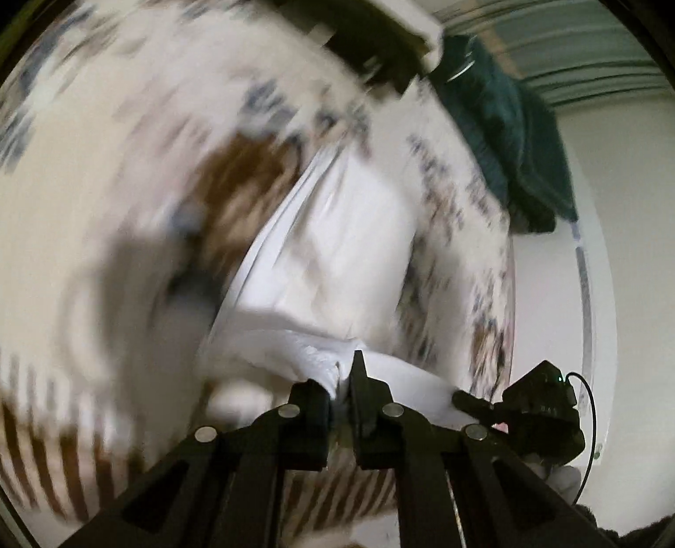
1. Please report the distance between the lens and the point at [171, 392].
0.156 meters
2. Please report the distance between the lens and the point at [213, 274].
0.196 meters
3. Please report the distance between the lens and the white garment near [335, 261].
0.281 meters
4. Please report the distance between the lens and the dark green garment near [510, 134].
0.639 meters
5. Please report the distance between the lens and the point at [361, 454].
0.062 meters
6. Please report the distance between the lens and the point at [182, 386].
0.163 meters
